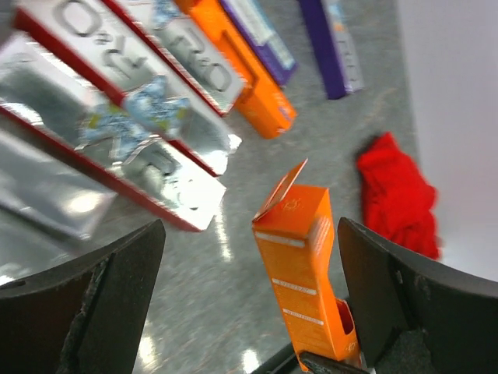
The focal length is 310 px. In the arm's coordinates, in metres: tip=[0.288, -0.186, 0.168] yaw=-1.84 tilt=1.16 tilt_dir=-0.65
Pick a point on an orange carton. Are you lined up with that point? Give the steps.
Orange carton: at (292, 226)
Spot straight below the gripper: (152, 228)
Gap right in the image ≈ 0.017 m
Gap up in the image ≈ -0.001 m
Image right, in the arm's axes = (cos(yaw), sin(yaw)) = (cos(-1.84), sin(-1.84)) = (-0.266, -0.964)
Image up, in the arm's axes = (-sin(yaw), cos(yaw)) = (0.964, -0.266)
Move = gap right * image right + gap up * image up = 0.017 * (-0.266, -0.964) + (-0.001) * (0.964, -0.266) = (-0.005, -0.016) m
New position = tip + move = (0.288, -0.186) + (-0.005, -0.016) = (0.283, -0.202) m
Distance to move = sqrt((-0.005)^2 + (-0.016)^2) = 0.017 m
Lined up (within 0.02 m)? 0.017 < 0.02, so yes
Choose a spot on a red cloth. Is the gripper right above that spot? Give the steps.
Red cloth: at (398, 198)
Spot straight below the gripper: (152, 228)
Gap right in the image ≈ 0.421 m
Gap up in the image ≈ 0.051 m
Image right, in the arm's axes = (cos(yaw), sin(yaw)) = (cos(-1.84), sin(-1.84)) = (-0.266, -0.964)
Image up, in the arm's axes = (-sin(yaw), cos(yaw)) = (0.964, -0.266)
Move = gap right * image right + gap up * image up = 0.421 * (-0.266, -0.964) + 0.051 * (0.964, -0.266) = (-0.063, -0.419) m
New position = tip + move = (0.288, -0.186) + (-0.063, -0.419) = (0.225, -0.605) m
Distance to move = sqrt((-0.063)^2 + (-0.419)^2) = 0.424 m
Lined up (within 0.02 m)? 0.424 >= 0.02, so no
